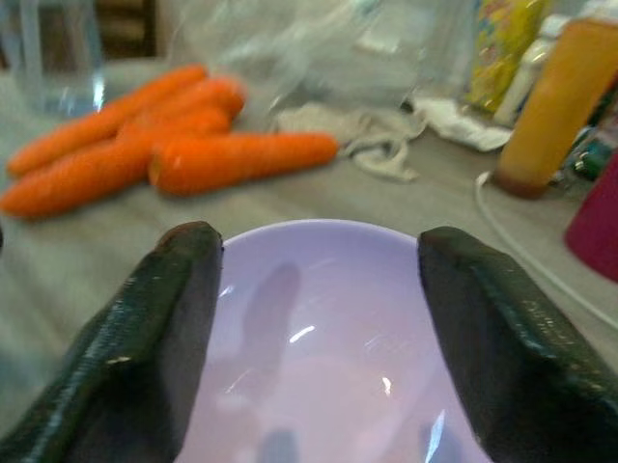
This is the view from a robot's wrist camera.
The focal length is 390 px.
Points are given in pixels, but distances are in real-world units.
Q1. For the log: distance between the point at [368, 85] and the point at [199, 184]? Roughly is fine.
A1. Approx. 9 in.

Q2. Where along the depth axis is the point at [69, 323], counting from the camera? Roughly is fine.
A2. Approx. 8 in.

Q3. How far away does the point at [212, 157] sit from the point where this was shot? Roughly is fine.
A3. Approx. 12 in.

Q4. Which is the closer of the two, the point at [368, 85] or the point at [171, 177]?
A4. The point at [171, 177].

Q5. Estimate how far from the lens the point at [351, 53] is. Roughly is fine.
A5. Approx. 18 in.

